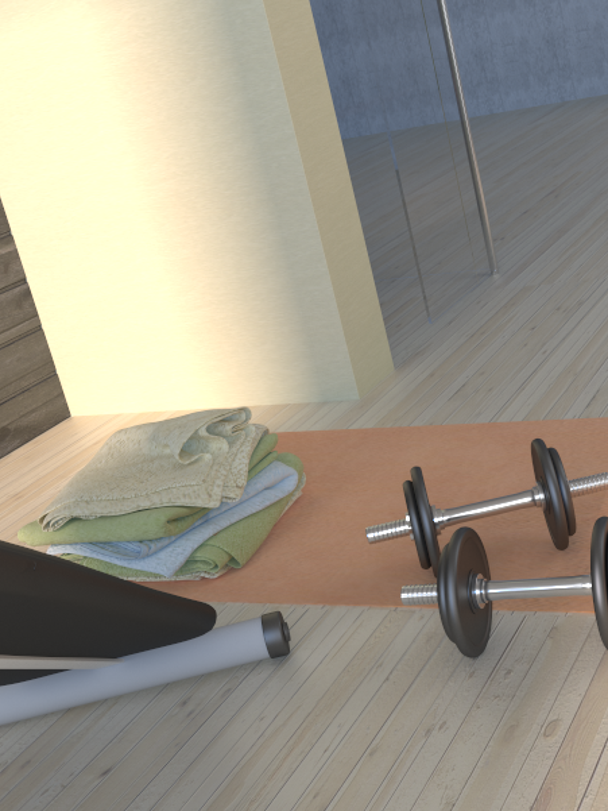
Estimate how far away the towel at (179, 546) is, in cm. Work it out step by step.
Edge pixels: (64, 558), (297, 468)
True size: about 46.0 cm
Apparent size = sqrt((297 - 64)^2 + (558 - 468)^2) = 250 px
Focal length: about 1200 px
Depth = focal length * true size / apparent size = 1200 * 46.0 / 250 = 220.8 cm
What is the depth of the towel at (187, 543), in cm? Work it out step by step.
Edge pixels: (61, 557), (292, 467)
True size: about 46.3 cm
Apparent size = sqrt((292 - 61)^2 + (557 - 467)^2) = 248 px
Depth = focal length * true size / apparent size = 1200 * 46.3 / 248 = 224.0 cm
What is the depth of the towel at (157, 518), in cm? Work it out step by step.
Edge pixels: (22, 543), (277, 443)
True size: about 50.3 cm
Apparent size = sqrt((277 - 22)^2 + (543 - 443)^2) = 274 px
Depth = focal length * true size / apparent size = 1200 * 50.3 / 274 = 220.3 cm
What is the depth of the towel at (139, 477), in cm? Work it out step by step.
Edge pixels: (44, 511), (246, 480)
True size: about 37.2 cm
Apparent size = sqrt((246 - 44)^2 + (511 - 480)^2) = 204 px
Depth = focal length * true size / apparent size = 1200 * 37.2 / 204 = 218.8 cm
